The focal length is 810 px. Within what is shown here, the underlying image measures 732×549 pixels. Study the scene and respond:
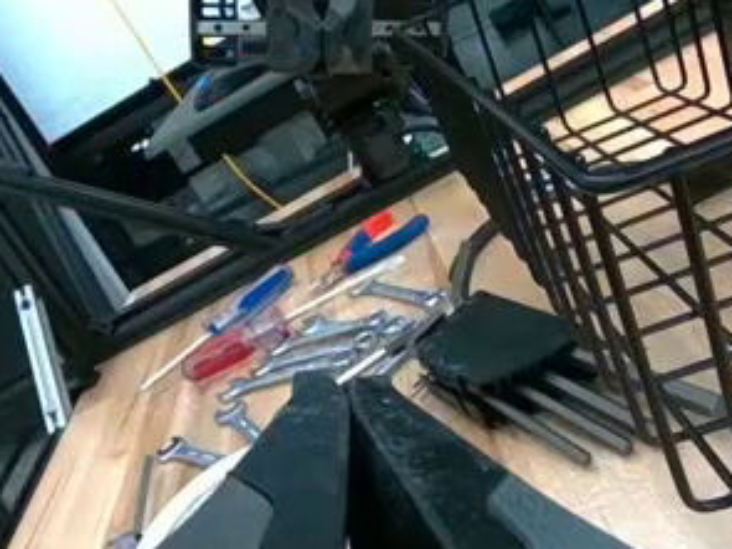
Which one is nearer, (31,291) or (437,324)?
(437,324)

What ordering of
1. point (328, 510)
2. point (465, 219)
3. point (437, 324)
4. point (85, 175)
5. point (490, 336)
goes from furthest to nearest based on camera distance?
point (85, 175), point (465, 219), point (437, 324), point (490, 336), point (328, 510)

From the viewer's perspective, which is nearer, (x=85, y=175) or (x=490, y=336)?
(x=490, y=336)

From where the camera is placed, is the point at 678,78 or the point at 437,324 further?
the point at 678,78

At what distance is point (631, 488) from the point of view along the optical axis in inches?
13.20

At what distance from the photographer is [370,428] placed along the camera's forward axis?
0.284 ft

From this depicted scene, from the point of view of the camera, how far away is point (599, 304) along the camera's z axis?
0.285 m

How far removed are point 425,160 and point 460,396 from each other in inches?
15.37

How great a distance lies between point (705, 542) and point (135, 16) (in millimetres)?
2948

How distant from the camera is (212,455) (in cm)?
52.0

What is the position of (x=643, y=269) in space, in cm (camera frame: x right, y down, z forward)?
(15.1, -0.3, 46.3)

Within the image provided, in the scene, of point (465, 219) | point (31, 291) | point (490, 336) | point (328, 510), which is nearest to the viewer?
point (328, 510)

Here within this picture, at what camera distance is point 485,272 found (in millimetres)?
554

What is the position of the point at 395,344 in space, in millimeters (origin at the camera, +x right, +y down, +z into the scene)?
(17, 44, 519)

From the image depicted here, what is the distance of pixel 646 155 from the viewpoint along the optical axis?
1.888ft

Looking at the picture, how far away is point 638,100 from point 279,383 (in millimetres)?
372

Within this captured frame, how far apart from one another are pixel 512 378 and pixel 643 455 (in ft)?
0.223

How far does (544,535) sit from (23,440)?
848mm

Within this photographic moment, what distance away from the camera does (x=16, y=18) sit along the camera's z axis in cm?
293.3

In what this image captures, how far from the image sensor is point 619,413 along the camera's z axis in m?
0.363

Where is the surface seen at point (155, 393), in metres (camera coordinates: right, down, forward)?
(-0.176, 0.099, 0.652)

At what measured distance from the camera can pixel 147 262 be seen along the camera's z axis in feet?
12.179

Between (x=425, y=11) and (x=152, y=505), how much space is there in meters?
0.396
